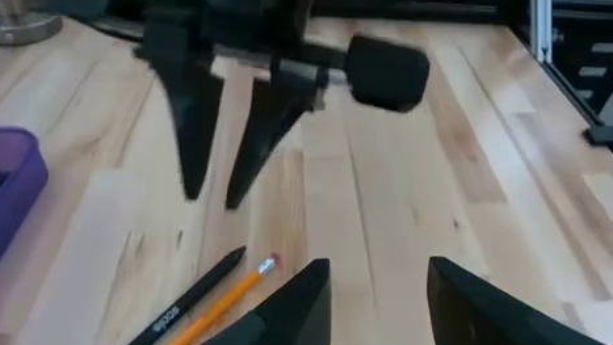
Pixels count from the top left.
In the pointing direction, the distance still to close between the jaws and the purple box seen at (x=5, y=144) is 22.2 centimeters.
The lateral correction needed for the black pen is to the left.
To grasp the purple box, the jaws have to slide left.
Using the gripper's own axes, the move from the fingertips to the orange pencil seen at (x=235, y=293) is 8.3 centimeters to the left, 9.6 centimeters down and 14.7 centimeters forward.
